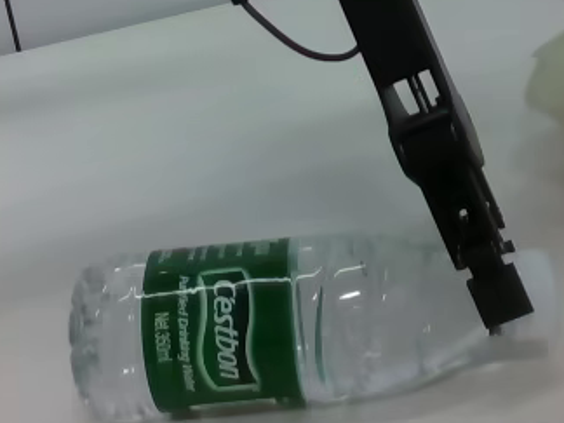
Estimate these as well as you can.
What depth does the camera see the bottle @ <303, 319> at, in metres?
0.390
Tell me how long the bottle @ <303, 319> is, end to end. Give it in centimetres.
18.6
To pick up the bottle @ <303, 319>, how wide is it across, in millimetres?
62
